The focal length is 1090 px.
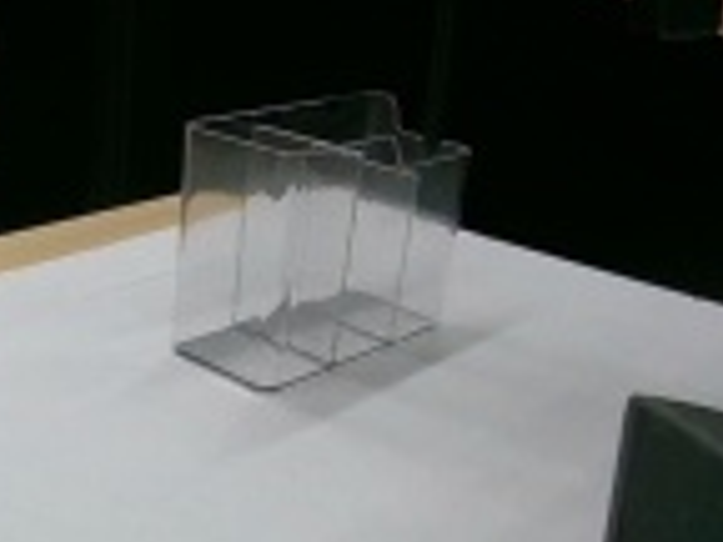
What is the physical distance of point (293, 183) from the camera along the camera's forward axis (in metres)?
0.438

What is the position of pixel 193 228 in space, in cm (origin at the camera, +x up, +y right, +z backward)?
(1.8, -7.1, -45.6)

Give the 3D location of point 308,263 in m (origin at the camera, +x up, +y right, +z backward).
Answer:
(0.003, -0.023, -0.451)

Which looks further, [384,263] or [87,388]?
[384,263]

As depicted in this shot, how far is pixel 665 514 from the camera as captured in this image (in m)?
0.100

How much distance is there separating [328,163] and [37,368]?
14.7cm

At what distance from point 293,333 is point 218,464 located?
85 millimetres

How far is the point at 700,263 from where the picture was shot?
112.5 centimetres

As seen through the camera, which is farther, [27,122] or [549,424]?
[27,122]

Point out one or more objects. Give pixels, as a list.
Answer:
- clear holder (313, 238)

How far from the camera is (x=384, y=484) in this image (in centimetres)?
39.9

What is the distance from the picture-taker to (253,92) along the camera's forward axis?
1.375 metres

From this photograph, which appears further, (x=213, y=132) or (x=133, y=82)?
(x=133, y=82)

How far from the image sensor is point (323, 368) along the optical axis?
0.479 metres

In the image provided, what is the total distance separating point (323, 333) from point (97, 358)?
98 millimetres

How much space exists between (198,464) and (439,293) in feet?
0.561

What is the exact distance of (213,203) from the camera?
0.451 metres

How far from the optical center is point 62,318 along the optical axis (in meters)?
0.493
